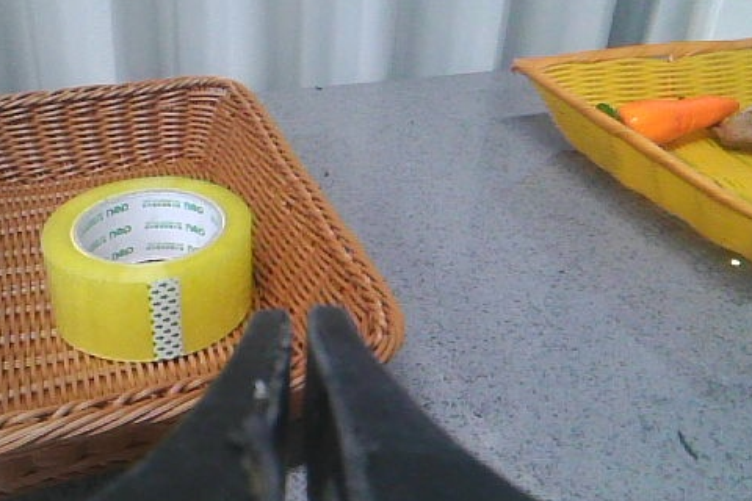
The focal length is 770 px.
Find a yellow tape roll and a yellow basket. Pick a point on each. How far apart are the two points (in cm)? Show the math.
Yellow tape roll: at (157, 295), depth ≈ 37.4 cm
Yellow basket: at (735, 196), depth ≈ 46.0 cm
Offset in the image plane ≈ 33.0 cm
Depth offset = 46.0 − 37.4 = 8.6 cm
Total distance = √(offset in the image plane² + depth offset²) = √(33.0² + 8.6²) = 34.1 cm
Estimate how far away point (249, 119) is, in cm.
53.6
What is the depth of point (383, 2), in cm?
77.2
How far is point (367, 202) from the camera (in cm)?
57.1
